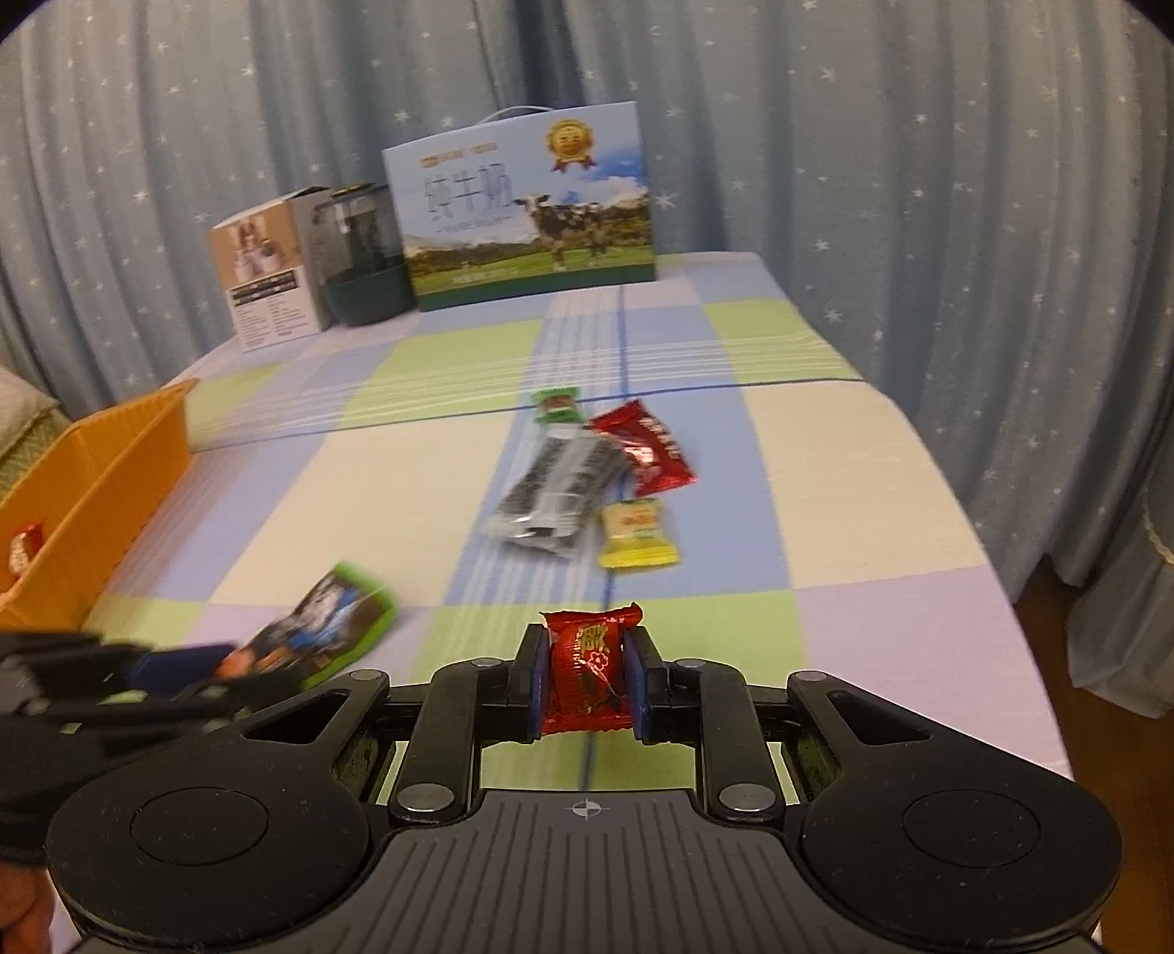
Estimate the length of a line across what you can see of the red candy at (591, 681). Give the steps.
Real span ≈ 3.1 cm
Opposite edges: (590, 731), (593, 612)
Apparent span = sqrt((593 - 590)^2 + (731 - 612)^2) = 119 px
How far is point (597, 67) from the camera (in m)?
0.527
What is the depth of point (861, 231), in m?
0.641
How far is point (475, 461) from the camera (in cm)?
31.6
